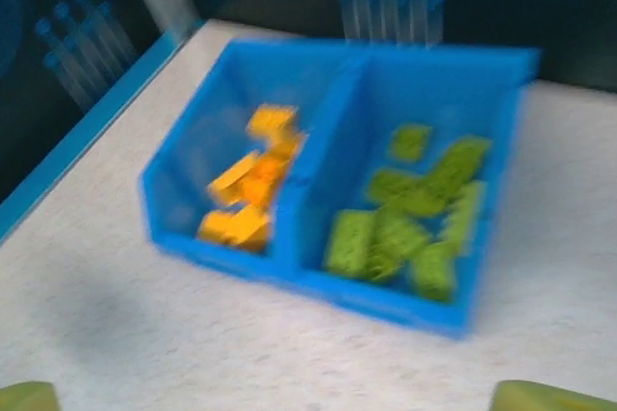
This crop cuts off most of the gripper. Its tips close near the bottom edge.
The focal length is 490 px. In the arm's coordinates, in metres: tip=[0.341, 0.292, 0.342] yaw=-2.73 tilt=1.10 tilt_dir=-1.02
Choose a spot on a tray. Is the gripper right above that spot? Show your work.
Tray: pixel (240, 263)
Going straight down, the gripper lands: below the image
Gap right in the image ≈ -0.102 m
Gap up in the image ≈ 0.208 m
Image right, in the arm's axes = (cos(yaw), sin(yaw)) = (cos(-2.73), sin(-2.73)) = (-0.916, -0.400)
Image up, in the arm's axes = (-sin(yaw), cos(yaw)) = (0.400, -0.916)
Move = gap right × image right + gap up × image up = -0.102 × (-0.916, -0.400) + 0.208 × (0.400, -0.916) = (0.177, -0.150) m
Goal = tip + move = (0.341, 0.292) + (0.177, -0.150) = (0.518, 0.142) m
Length of the move = √(0.177² + (-0.150)²) = 0.232 m
Lined up (within 0.02 m)? 0.232 ≥ 0.02, so no
